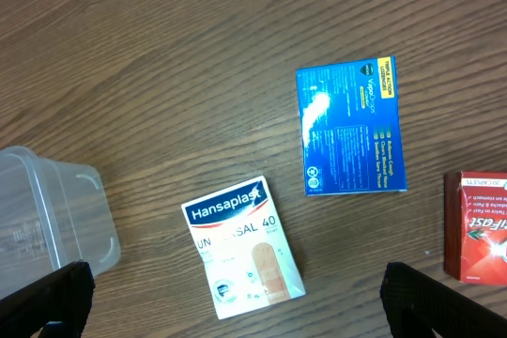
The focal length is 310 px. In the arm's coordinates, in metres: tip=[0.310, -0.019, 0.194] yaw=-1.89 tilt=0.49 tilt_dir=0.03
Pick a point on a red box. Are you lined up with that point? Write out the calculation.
Red box: at (489, 197)
Where the gripper would land: (268, 214)
Gap right in the image ~ 0.168 m
Gap up in the image ~ 0.017 m
Image right, in the arm's axes = (cos(yaw), sin(yaw)) = (cos(-1.89), sin(-1.89)) = (-0.314, -0.949)
Image up, in the arm's axes = (-sin(yaw), cos(yaw)) = (0.949, -0.314)
Move = gap right * image right + gap up * image up = 0.168 * (-0.314, -0.949) + 0.017 * (0.949, -0.314) = (-0.037, -0.165) m
Goal = tip + move = (0.310, -0.019) + (-0.037, -0.165) = (0.273, -0.184) m
Length of the move = sqrt((-0.037)**2 + (-0.165)**2) = 0.169 m
Lined up (within 0.02 m)? 0.169 >= 0.02, so no
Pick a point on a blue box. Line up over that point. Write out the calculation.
Blue box: at (353, 160)
Where the gripper would land: (268, 214)
Gap right in the image ~ 0.070 m
Gap up in the image ~ 0.046 m
Image right, in the arm's axes = (cos(yaw), sin(yaw)) = (cos(-1.89), sin(-1.89)) = (-0.314, -0.949)
Image up, in the arm's axes = (-sin(yaw), cos(yaw)) = (0.949, -0.314)
Move = gap right * image right + gap up * image up = 0.070 * (-0.314, -0.949) + 0.046 * (0.949, -0.314) = (0.022, -0.081) m
Goal = tip + move = (0.310, -0.019) + (0.022, -0.081) = (0.332, -0.100) m
Length of the move = sqrt(0.022**2 + (-0.081)**2) = 0.084 m
Lined up already (within 0.02 m)? 0.084 >= 0.02, so no
